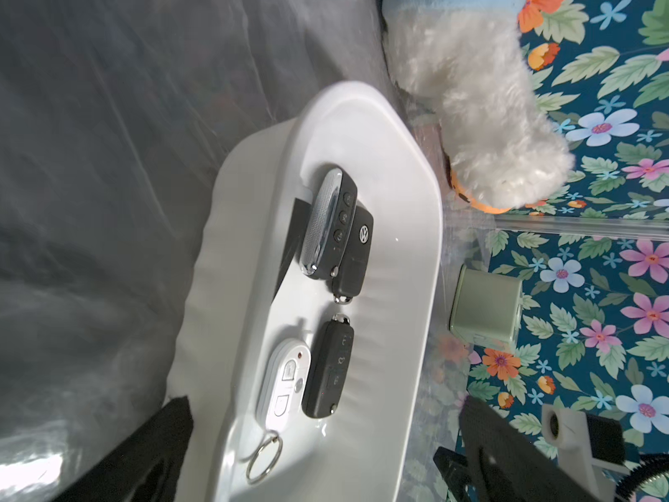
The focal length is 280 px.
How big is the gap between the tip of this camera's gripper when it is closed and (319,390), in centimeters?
9.9

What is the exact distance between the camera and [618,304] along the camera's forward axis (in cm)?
72.2

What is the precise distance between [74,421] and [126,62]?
0.125 m

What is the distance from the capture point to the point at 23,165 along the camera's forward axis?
0.085 metres

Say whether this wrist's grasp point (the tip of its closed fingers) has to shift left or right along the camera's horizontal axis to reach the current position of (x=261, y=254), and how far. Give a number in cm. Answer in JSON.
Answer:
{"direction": "left", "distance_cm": 2.3}

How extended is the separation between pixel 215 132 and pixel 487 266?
0.850 meters

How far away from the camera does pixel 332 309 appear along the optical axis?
212 mm

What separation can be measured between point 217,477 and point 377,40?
277 mm

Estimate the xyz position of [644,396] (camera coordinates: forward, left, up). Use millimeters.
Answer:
(659, -722, -318)

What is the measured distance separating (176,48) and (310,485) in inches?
10.24

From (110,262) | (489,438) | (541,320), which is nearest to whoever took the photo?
(489,438)

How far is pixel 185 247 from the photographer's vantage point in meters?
0.126

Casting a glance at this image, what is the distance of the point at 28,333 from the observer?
90mm

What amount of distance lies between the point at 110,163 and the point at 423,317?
0.192 m

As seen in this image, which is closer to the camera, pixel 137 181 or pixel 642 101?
pixel 137 181

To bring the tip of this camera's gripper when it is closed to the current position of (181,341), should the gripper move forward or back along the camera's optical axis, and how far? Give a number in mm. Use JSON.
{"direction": "forward", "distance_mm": 27}

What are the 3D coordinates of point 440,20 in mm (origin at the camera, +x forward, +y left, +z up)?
(184, -69, 141)

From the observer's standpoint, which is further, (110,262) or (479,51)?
(479,51)

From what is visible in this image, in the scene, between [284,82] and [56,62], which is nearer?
[56,62]

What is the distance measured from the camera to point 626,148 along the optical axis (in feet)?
1.688

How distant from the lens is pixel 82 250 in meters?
0.098

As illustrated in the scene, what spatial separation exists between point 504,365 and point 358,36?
88.0 cm

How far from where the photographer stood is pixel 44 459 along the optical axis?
0.314 ft

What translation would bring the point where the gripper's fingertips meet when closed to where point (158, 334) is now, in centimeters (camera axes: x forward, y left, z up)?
(2.6, 7.6, 1.7)

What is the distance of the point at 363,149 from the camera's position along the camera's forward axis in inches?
6.34

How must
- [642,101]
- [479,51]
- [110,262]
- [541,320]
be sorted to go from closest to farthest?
[110,262] → [479,51] → [642,101] → [541,320]

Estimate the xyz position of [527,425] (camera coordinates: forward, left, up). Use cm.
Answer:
(74.3, -51.0, -43.2)
